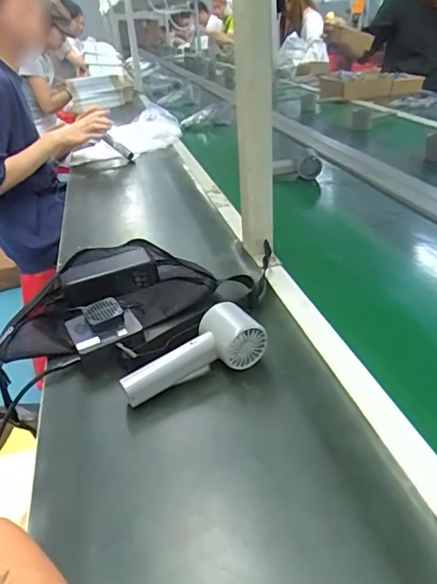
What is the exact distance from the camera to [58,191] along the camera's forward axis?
55.33 inches

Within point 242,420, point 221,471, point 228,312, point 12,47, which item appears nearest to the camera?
point 221,471

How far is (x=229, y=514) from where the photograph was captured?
14.96 inches

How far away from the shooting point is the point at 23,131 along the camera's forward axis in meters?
1.220

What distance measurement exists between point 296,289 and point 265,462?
0.281m

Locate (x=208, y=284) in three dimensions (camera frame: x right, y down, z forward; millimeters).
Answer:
(-13, -11, 626)

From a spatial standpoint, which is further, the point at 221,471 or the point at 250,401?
the point at 250,401

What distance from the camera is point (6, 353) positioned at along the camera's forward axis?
56.3cm

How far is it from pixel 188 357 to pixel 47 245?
0.940 metres

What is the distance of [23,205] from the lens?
132.0 cm

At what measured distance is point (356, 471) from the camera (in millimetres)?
387

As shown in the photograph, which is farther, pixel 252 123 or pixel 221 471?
pixel 252 123

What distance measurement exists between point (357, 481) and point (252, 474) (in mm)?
87

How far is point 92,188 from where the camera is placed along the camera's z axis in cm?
128.5

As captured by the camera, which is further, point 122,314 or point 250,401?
point 122,314

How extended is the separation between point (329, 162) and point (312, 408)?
2.787 feet

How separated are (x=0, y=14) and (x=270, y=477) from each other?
1.390 meters

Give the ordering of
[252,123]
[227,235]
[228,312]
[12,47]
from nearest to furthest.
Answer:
[228,312] < [252,123] < [227,235] < [12,47]

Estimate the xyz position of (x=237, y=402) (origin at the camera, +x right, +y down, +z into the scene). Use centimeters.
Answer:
(1.9, 11.3, 48.2)

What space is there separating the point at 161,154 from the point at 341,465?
1152 mm

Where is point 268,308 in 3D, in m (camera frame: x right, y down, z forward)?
(0.065, 0.021, 0.608)

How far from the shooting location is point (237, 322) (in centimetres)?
50.8

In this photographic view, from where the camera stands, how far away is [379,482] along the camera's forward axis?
374mm
